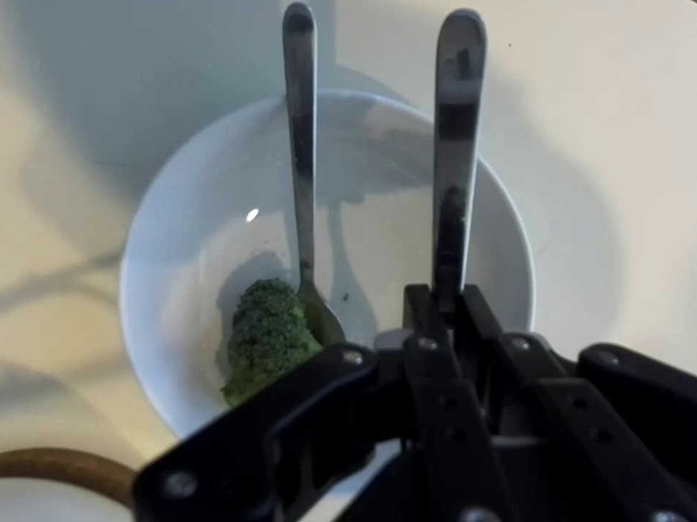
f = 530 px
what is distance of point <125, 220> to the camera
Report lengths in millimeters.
274 mm
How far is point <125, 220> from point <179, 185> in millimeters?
54 mm
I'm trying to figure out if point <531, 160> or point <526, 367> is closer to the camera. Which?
point <526, 367>
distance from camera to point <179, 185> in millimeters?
239 mm
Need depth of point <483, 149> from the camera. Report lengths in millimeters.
285 mm
